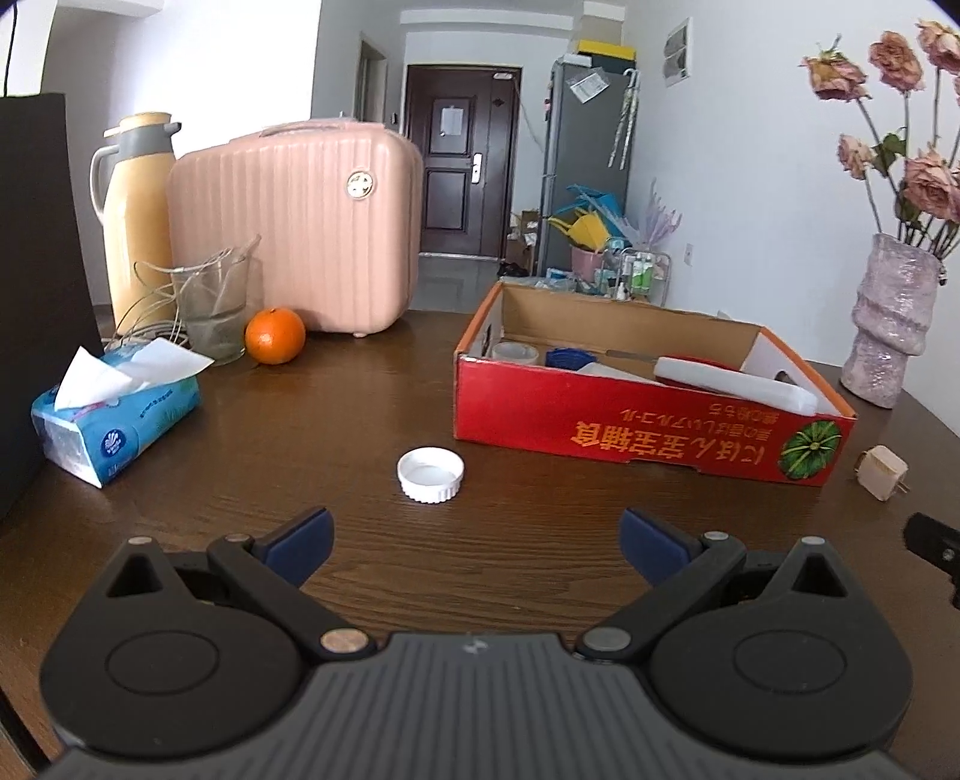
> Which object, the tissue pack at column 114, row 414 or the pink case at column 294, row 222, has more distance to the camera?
The pink case is the more distant one.
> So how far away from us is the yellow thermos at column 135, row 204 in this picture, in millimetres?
Close to 409 mm.
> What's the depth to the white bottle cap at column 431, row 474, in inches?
That's 10.9 in.
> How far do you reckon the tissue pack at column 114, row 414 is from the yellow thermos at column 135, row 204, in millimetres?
Roughly 354 mm.
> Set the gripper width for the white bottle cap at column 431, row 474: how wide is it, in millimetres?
Around 42 mm across.
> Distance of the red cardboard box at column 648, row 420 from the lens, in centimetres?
Maybe 29.5 cm.
